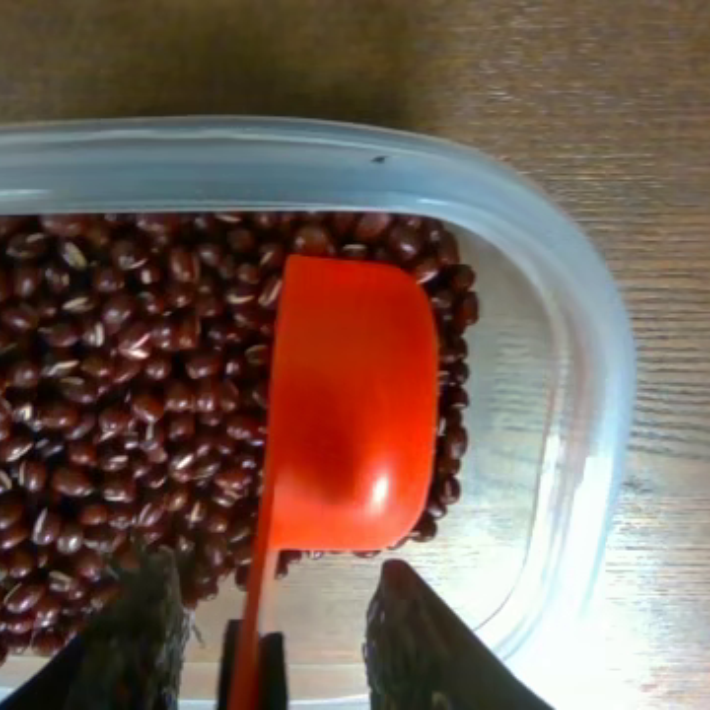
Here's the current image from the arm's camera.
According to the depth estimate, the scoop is 4.3 in from the camera.
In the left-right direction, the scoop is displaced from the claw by 0.4 in right.
